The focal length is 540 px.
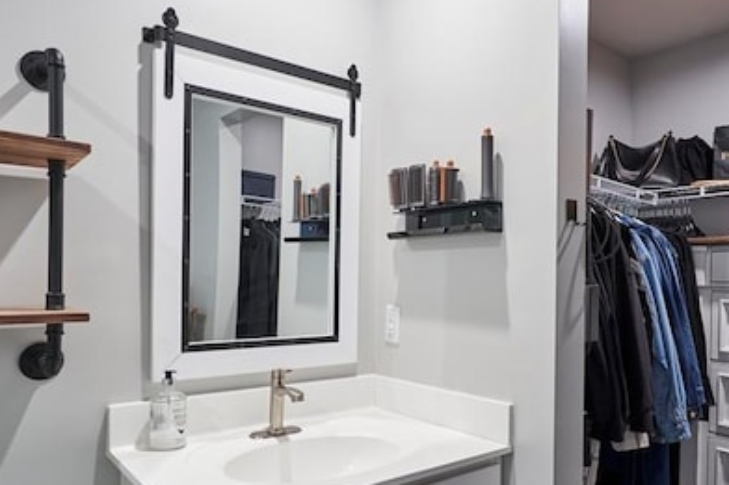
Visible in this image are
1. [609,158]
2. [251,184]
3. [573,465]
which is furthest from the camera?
[609,158]

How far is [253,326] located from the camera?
5.37 feet

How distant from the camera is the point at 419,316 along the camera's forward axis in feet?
5.73

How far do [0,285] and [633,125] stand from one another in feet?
9.46

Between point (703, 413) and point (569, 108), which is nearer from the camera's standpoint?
point (569, 108)

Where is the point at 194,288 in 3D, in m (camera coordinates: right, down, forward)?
(-0.47, 0.13, 1.53)

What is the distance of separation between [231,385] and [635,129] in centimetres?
248

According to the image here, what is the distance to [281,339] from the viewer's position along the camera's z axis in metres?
1.68

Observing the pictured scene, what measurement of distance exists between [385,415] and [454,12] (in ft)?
4.27

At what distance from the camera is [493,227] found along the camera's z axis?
1492 millimetres

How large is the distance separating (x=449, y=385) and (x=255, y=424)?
594 millimetres

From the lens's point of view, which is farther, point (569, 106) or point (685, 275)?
point (685, 275)

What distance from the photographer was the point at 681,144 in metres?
2.44

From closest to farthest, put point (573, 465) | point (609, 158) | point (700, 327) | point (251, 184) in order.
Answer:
point (573, 465) < point (251, 184) < point (700, 327) < point (609, 158)

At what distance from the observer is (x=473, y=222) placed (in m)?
1.53

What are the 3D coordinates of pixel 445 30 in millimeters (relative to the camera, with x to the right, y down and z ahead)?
(257, -655, 1725)

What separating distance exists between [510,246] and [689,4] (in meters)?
1.68

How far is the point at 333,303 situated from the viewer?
180 centimetres

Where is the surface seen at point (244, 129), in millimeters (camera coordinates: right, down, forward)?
(-348, -329, 1651)

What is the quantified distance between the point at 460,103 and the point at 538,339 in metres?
0.75

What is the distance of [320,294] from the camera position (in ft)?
5.85

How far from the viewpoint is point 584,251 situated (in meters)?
1.42

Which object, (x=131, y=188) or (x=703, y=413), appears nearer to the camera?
(x=131, y=188)
